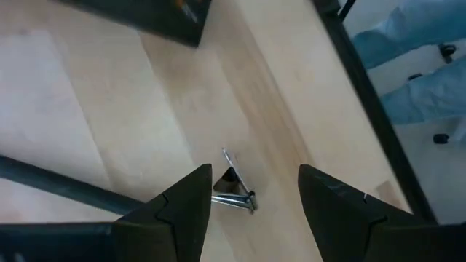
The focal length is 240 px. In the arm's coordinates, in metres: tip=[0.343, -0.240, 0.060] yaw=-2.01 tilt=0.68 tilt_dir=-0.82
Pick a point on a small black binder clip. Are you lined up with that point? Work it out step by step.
Small black binder clip: at (233, 191)
Where the gripper would land if lowered straight down: (232, 180)
Offset right in the image ≈ 0.001 m
Offset up in the image ≈ -0.006 m
Image right, in the arm's axes = (cos(yaw), sin(yaw)) = (cos(-2.01), sin(-2.01)) = (-0.425, -0.905)
Image up, in the arm's axes = (-sin(yaw), cos(yaw)) = (0.905, -0.425)
Move = offset right × image right + offset up × image up = 0.001 × (-0.425, -0.905) + (-0.006) × (0.905, -0.425) = (-0.006, 0.002) m
Goal = tip + move = (0.343, -0.240) + (-0.006, 0.002) = (0.337, -0.238) m
Length of the move = √((-0.006)² + 0.002²) = 0.006 m
Lined up (within 0.02 m)? 0.006 < 0.02, so yes
